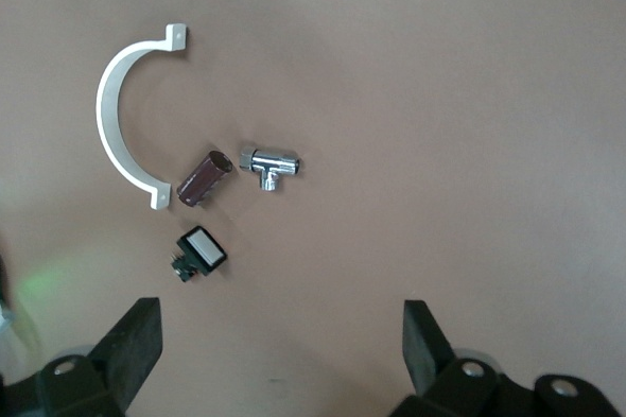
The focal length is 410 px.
Prompt: the move, not forward, that aims the claw at the chrome fitting?
[A] 2 centimetres to the right, 4 centimetres down [B] 2 centimetres to the right, 4 centimetres up [C] 2 centimetres to the left, 4 centimetres up [D] 2 centimetres to the left, 4 centimetres down
Response: [C] 2 centimetres to the left, 4 centimetres up

Prompt: wrist camera: gripper needs up or down to point at the white curved clip?
[A] up [B] down
Response: [A] up

Prompt: For alignment with the white curved clip, is a left correction of the hand required?
[A] Yes [B] No
Response: [A] Yes

